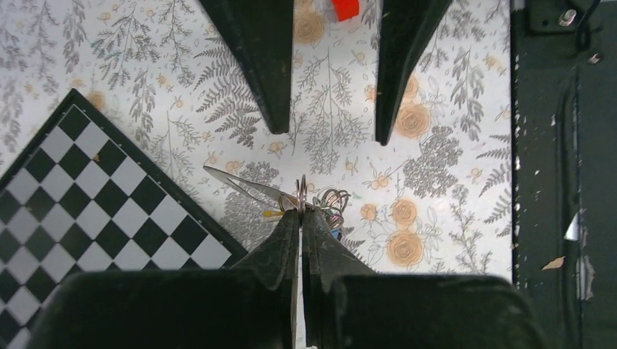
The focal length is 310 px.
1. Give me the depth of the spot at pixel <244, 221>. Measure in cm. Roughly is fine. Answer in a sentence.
The camera sees the spot at pixel <244, 221> at a depth of 38 cm.
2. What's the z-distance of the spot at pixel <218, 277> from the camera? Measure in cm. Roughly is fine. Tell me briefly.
The spot at pixel <218, 277> sits 3 cm from the camera.
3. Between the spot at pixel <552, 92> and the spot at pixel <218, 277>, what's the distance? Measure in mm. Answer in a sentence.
The Euclidean distance from the spot at pixel <552, 92> to the spot at pixel <218, 277> measures 426 mm.
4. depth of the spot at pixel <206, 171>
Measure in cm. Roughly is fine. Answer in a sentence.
From the viewpoint of this photo, the spot at pixel <206, 171> is 39 cm away.
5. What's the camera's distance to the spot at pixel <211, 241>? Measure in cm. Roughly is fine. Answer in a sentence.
The z-distance from the camera to the spot at pixel <211, 241> is 36 cm.
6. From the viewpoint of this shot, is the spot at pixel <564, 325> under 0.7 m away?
yes
